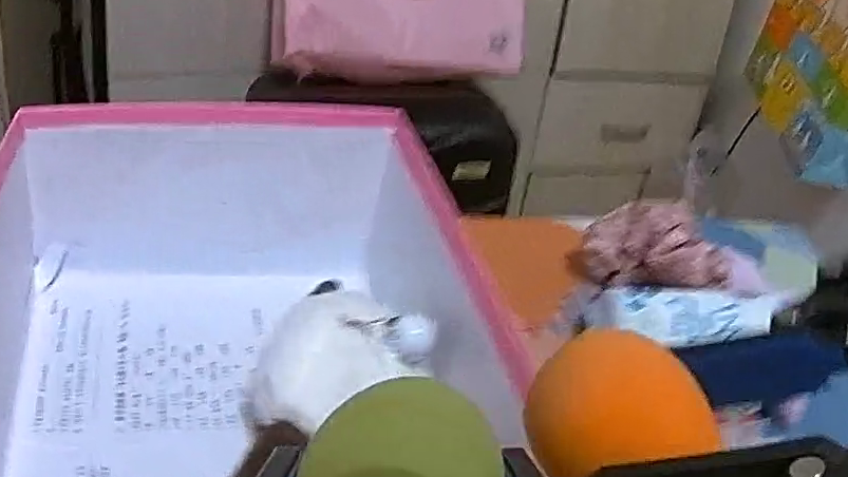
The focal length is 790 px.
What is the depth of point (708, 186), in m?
1.353
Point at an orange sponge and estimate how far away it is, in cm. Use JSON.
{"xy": [608, 400], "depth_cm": 16.2}
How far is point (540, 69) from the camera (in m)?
1.222
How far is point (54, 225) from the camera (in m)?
0.407
